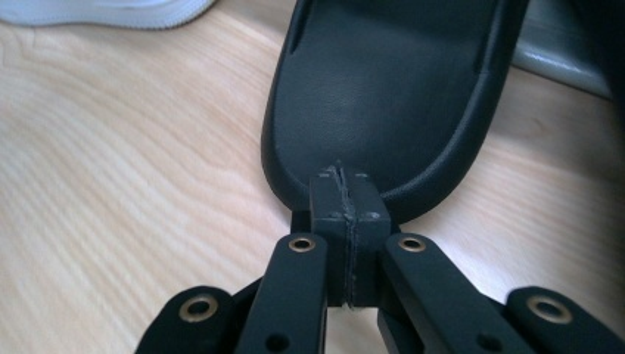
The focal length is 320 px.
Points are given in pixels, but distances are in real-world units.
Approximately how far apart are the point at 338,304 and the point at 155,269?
93mm

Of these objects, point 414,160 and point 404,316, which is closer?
point 404,316

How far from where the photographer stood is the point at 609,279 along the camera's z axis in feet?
0.345

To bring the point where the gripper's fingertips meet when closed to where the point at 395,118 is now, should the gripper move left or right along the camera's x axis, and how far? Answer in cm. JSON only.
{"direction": "right", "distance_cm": 2.1}

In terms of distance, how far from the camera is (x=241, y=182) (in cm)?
15.1

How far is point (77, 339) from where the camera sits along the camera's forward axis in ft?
0.423

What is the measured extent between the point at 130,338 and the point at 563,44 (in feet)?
0.739

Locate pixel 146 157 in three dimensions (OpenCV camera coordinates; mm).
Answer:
(-88, -10, 170)

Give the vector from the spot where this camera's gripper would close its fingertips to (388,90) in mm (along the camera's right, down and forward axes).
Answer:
(20, -39, 7)

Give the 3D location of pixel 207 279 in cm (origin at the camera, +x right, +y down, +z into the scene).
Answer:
(-4.3, 4.2, 13.1)

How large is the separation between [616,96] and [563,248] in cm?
6.8

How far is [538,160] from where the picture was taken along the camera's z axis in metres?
0.129

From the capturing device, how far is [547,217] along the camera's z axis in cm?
11.8

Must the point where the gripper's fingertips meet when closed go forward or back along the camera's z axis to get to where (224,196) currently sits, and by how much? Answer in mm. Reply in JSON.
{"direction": "forward", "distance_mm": 36}

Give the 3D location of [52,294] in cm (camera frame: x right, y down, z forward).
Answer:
(-11.5, 5.2, 14.1)

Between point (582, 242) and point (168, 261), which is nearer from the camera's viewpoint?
point (582, 242)

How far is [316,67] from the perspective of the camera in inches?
5.38

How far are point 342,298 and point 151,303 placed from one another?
0.091 m

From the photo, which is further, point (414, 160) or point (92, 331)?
point (92, 331)

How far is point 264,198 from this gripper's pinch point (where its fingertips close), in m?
0.044

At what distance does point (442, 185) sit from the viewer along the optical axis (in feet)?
0.317

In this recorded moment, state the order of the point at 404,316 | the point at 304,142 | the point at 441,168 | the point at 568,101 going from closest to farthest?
the point at 404,316
the point at 441,168
the point at 304,142
the point at 568,101

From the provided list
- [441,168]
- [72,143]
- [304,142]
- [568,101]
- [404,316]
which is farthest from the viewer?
[72,143]

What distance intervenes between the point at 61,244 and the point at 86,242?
0.014m

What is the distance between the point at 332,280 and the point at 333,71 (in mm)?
87

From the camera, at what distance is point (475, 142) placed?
0.098 meters

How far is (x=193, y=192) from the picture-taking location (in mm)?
153
